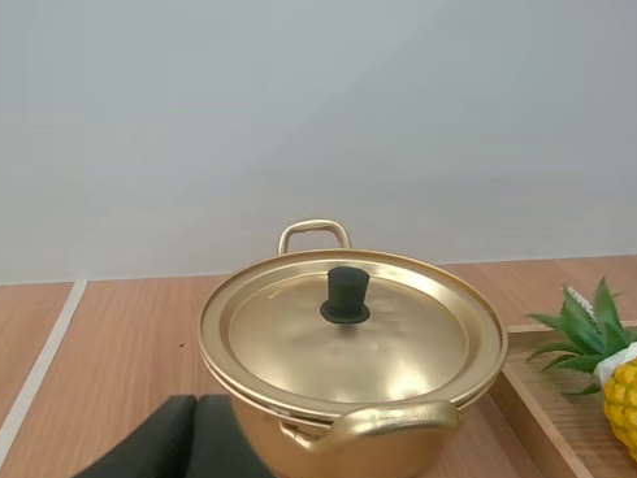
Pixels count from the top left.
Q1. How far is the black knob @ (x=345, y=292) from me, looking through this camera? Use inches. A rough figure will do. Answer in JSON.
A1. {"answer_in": 11}

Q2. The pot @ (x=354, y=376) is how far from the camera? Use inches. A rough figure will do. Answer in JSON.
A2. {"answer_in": 10}

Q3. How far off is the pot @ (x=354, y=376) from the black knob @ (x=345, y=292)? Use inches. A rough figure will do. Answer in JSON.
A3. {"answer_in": 2}

